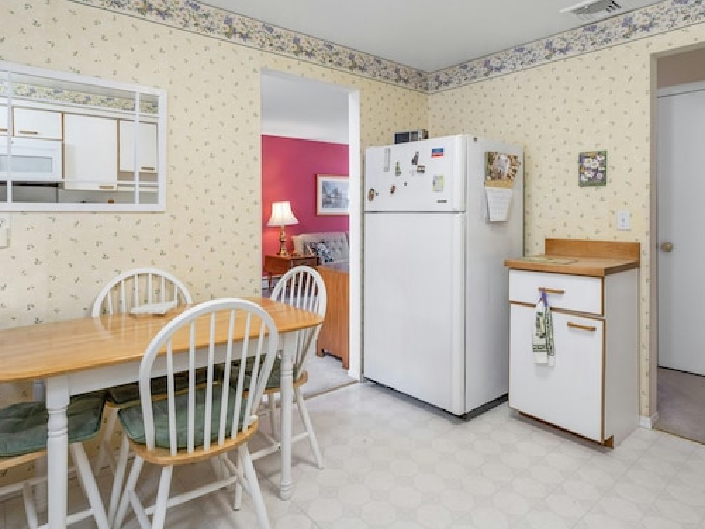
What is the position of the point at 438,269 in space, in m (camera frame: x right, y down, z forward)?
(0.49, 0.03, 2.68)

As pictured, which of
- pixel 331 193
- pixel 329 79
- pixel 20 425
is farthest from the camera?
pixel 331 193

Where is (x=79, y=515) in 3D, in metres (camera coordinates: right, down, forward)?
(-0.95, 0.87, 1.68)

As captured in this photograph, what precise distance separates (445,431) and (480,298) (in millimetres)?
758

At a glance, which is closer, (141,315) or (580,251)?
(141,315)

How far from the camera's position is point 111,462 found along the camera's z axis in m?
2.23

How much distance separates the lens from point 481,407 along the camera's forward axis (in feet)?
9.16

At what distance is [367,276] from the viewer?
318 centimetres

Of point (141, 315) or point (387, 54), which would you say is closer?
point (141, 315)

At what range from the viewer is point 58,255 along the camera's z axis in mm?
2118

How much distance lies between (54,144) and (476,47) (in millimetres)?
2450

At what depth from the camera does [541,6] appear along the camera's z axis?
2.42 m

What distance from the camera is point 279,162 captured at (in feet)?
22.2

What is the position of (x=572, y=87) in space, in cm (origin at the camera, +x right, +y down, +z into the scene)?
(130, -104, 275)

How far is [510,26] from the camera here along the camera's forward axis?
2.68 metres

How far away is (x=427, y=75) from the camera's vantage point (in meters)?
3.56

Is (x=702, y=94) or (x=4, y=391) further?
(x=702, y=94)

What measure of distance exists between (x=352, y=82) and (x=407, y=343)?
5.70ft

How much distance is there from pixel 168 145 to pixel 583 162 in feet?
7.51

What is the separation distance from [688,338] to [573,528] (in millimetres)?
2289

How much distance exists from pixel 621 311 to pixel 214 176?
7.31 ft

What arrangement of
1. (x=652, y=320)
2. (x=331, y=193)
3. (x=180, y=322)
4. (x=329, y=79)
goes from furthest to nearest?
(x=331, y=193)
(x=329, y=79)
(x=652, y=320)
(x=180, y=322)

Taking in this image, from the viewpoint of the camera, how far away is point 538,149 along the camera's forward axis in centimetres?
295
